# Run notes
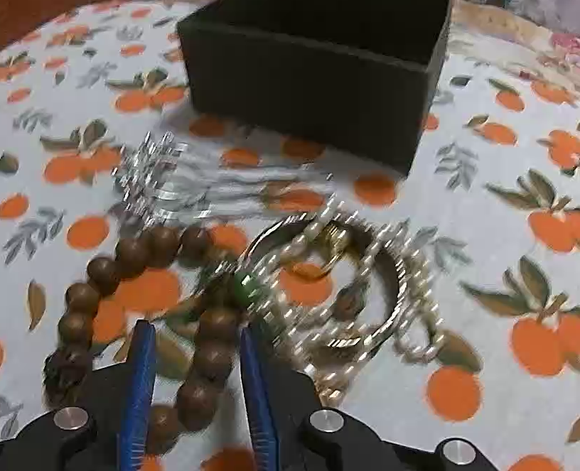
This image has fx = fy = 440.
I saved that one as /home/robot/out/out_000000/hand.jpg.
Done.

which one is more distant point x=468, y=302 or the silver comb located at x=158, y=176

Out of point x=468, y=302 and the silver comb located at x=158, y=176, the one further from the camera is the silver comb located at x=158, y=176.

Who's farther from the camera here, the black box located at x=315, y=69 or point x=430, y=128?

Of the black box located at x=315, y=69 and point x=430, y=128, the one with the larger depth is point x=430, y=128.

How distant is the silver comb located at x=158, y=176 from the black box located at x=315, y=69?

In the real scene, the black box located at x=315, y=69 and the silver comb located at x=158, y=176 are separated by 9.1 cm, point to point.

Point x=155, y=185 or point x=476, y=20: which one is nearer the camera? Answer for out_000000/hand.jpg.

Checking point x=155, y=185 against point x=476, y=20, the one with less depth is point x=155, y=185.

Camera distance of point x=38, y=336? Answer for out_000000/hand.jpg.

The distance from the camera to point x=38, y=336 is 14.6 cm.

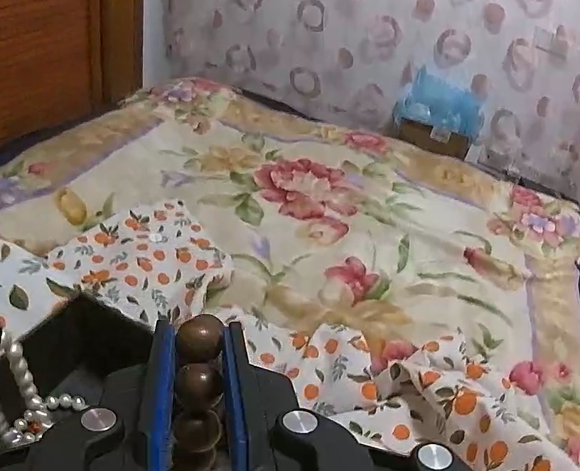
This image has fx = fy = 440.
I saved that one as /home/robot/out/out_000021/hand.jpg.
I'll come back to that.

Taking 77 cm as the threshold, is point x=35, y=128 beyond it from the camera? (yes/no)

Yes.

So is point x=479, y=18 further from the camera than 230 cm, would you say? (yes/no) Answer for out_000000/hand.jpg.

No.

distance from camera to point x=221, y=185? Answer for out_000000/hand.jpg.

Seen from the camera, point x=221, y=185 lies at a depth of 20.1 cm.

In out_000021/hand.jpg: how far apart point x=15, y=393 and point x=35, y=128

Point x=15, y=393 and point x=35, y=128 sit about 103.0 cm from each other.

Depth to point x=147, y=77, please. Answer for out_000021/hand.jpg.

The scene depth at point x=147, y=77 is 217.5 cm.

